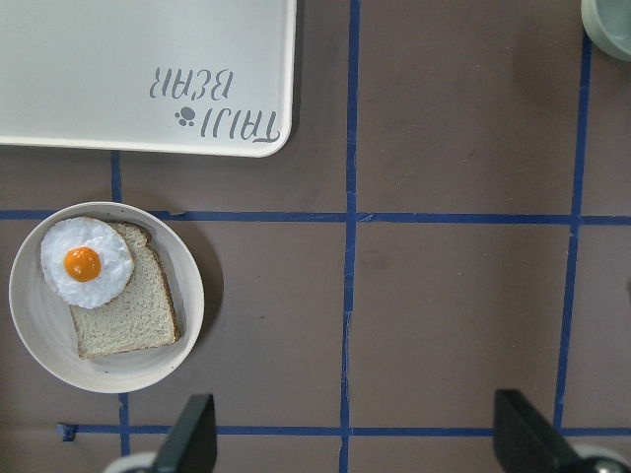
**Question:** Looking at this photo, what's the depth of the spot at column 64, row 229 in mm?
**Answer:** The camera is 453 mm from the spot at column 64, row 229.

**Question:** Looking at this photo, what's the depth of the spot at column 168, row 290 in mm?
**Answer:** The camera is 472 mm from the spot at column 168, row 290.

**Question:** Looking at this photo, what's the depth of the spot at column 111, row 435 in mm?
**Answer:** The camera is 506 mm from the spot at column 111, row 435.

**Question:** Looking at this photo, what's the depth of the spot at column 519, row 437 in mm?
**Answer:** The camera is 127 mm from the spot at column 519, row 437.

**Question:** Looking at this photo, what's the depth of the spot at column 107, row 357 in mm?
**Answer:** The camera is 488 mm from the spot at column 107, row 357.

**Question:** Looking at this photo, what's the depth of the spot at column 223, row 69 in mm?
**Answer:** The camera is 459 mm from the spot at column 223, row 69.

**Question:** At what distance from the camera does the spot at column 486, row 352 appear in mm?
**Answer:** That's 500 mm.

